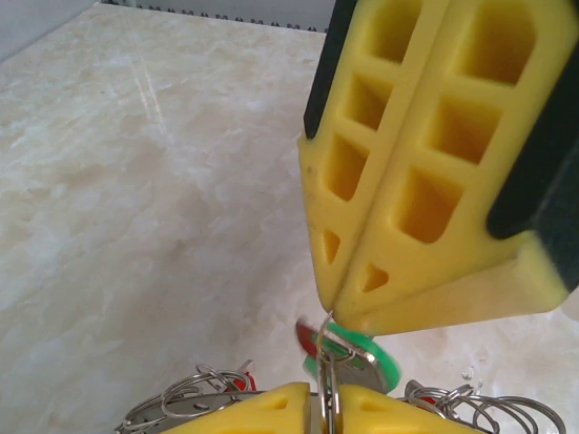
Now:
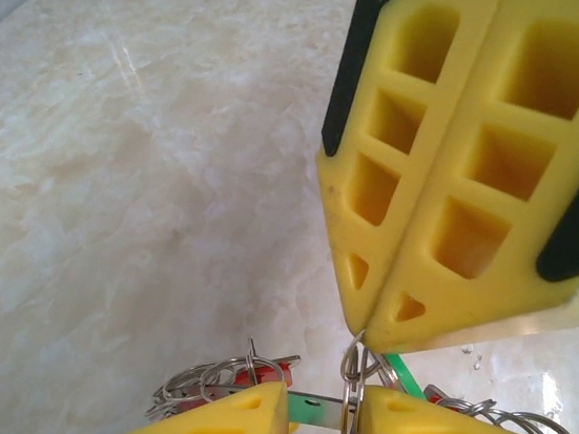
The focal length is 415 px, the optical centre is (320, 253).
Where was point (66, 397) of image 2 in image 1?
[51, 399]
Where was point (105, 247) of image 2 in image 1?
[108, 253]
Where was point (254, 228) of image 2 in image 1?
[258, 243]
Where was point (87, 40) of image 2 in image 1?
[113, 63]
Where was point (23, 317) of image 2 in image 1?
[18, 316]
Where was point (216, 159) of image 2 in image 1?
[226, 176]
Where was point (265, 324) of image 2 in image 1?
[261, 337]
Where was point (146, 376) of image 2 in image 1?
[135, 382]
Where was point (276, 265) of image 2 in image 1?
[277, 280]
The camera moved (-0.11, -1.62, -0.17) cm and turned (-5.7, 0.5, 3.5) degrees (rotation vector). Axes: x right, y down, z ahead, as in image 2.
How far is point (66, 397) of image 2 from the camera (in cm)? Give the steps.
Same point in image 1: (51, 399)
Lens distortion: small
Without the rotation = (51, 399) rotated by (5.7, -0.5, -3.5) degrees = (62, 370)
Disparity in y = 370 − 397 = -27 px
Pixels from centre = 370 − 253 = 117 px
Depth = (focal length × move down − pixels from centre × move ahead) / disparity = (415 × (-1.62) − 117 × (-0.17)) / (-27) = (-672.3 − (-19.89)) / (-27) = -652.41 / (-27) = 24.2 cm
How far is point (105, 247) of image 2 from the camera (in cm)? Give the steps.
Same point in image 1: (108, 253)
Lens distortion: small
Without the rotation = (108, 253) rotated by (5.7, -0.5, -3.5) degrees = (102, 225)
Disparity in y = 225 − 247 = -22 px
Pixels from centre = 225 − 253 = -28 px
Depth = (focal length × move down − pixels from centre × move ahead) / disparity = (415 × (-1.62) − (-28) × (-0.17)) / (-22) = (-672.3 − 4.76) / (-22) = -677.06 / (-22) = 30.8 cm
